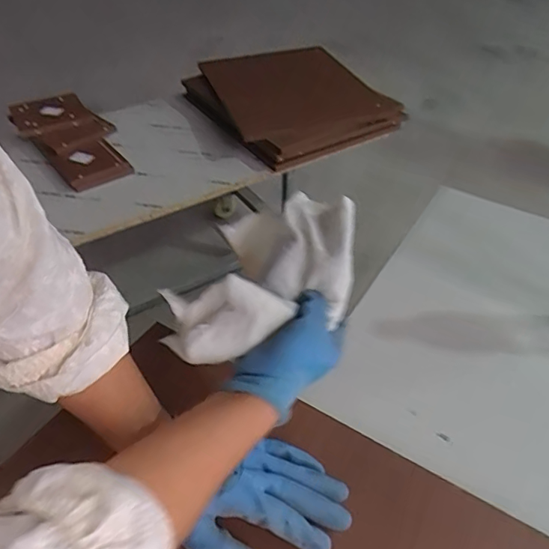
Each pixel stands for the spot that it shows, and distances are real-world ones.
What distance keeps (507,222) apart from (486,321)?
0.767ft

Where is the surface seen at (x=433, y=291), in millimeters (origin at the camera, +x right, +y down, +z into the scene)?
(218, 24, 701)

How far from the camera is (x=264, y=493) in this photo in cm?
44.1

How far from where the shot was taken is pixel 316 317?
1.460 feet

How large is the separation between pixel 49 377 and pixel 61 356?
1.7 cm

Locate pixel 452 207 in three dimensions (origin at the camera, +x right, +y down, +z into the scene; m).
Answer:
(0.294, -0.110, 0.849)

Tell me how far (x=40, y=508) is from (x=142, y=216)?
1.084 metres

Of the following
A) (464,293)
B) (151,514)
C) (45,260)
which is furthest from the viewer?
(464,293)

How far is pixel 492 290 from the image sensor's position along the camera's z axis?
695 mm

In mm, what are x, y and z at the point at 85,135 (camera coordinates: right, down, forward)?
(-581, -427, 1553)

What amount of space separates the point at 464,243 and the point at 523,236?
0.290ft

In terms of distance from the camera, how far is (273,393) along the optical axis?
40.7cm

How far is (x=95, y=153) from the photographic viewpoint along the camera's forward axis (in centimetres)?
148.5

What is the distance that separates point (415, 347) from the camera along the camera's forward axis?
2.091 feet

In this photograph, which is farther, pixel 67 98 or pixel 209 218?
pixel 209 218

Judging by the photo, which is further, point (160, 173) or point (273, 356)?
point (160, 173)

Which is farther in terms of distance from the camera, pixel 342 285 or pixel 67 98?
pixel 67 98

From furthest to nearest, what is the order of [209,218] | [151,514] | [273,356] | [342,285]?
[209,218], [342,285], [273,356], [151,514]

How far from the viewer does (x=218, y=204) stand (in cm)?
210.5

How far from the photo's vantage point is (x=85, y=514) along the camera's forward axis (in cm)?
28.5

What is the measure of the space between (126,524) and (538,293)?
60.4 centimetres

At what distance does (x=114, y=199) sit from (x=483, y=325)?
3.398 feet

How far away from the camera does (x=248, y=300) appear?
0.445 metres
